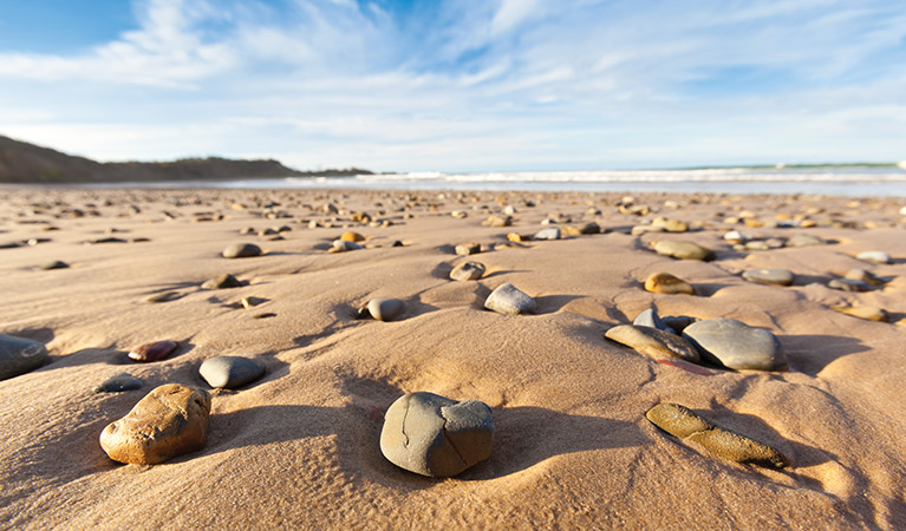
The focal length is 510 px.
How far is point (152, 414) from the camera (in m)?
0.310
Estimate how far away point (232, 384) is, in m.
0.387
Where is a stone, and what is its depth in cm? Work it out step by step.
Pixel: (714, 437)
Edge pixels: (647, 411), (789, 465)
Size in the image = sqrt((789 - 647)^2 + (465 - 411)^2) = 152 px
Actual size: about 9.4 cm
Depth = focal length * actual size / size in the image = 510 * 9.4 / 152 = 31.5 cm
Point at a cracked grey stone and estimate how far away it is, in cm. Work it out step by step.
Pixel: (436, 434)
Edge pixels: (380, 433), (493, 434)
Size in the image = sqrt((493 - 380)^2 + (434 - 433)^2) = 113 px
Actual size: about 6.7 cm
Depth = focal length * actual size / size in the image = 510 * 6.7 / 113 = 30.2 cm
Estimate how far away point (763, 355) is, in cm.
42.3
